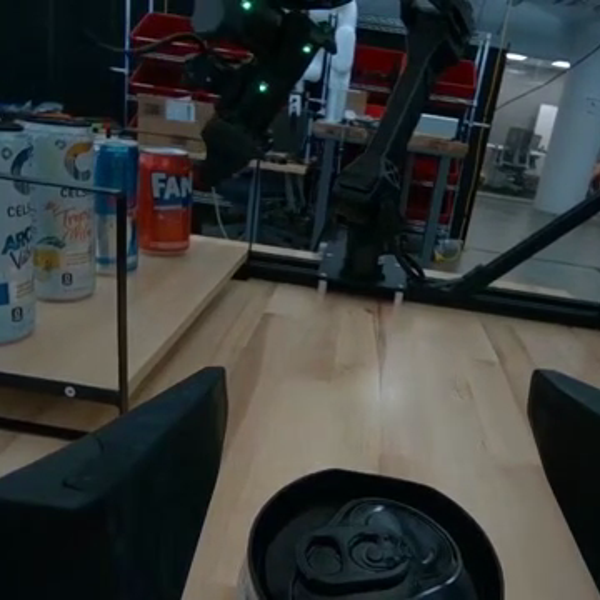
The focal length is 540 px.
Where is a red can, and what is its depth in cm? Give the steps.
Position in the image: (164, 190)
Edge pixels: (163, 254), (166, 149)
Span in pixels = √((166 − 163)² + (254 − 149)²) = 105 px
Physical span ≈ 12.3 cm
Depth = focal length × physical span / span in pixels = 540 × 12.3 / 105 = 63.3 cm
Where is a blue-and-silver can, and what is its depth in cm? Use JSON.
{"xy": [115, 150], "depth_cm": 52.3}
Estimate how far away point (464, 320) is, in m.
0.72
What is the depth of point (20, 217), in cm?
37.4
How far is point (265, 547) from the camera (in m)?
0.12
